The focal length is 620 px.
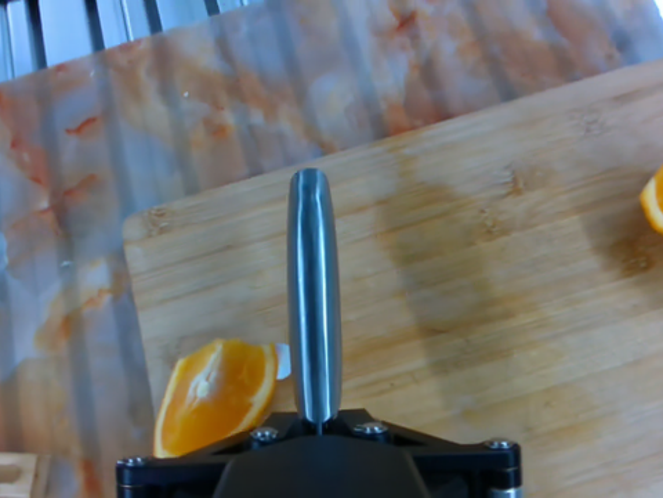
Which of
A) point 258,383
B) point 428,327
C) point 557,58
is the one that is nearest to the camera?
point 258,383

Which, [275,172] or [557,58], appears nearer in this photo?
[275,172]

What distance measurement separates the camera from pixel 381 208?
350 mm

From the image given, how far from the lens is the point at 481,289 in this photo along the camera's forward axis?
12.97 inches

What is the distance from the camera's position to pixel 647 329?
1.037 feet

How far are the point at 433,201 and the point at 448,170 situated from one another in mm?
21

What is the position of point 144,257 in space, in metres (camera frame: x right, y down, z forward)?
(-0.105, 0.005, 0.348)

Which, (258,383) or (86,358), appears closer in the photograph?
(258,383)

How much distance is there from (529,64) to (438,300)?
6.61 inches

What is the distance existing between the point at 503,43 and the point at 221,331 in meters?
0.25

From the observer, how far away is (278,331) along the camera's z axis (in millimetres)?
328

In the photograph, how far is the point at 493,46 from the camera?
1.303ft

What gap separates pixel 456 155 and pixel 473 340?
0.11m

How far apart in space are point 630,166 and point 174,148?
266mm

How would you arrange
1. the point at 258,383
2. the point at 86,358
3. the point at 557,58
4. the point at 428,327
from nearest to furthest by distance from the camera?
the point at 258,383 < the point at 428,327 < the point at 86,358 < the point at 557,58

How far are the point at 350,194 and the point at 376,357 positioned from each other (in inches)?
3.70

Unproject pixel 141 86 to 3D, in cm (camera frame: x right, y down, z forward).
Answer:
(-12.3, -10.5, 40.7)

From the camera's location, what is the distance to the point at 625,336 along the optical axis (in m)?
0.32

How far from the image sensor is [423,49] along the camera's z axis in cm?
40.1

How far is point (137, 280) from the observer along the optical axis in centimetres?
34.3

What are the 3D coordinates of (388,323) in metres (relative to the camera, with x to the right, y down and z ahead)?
(0.030, 0.039, 0.326)

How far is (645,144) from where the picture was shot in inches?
13.78

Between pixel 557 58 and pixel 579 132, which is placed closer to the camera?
pixel 579 132
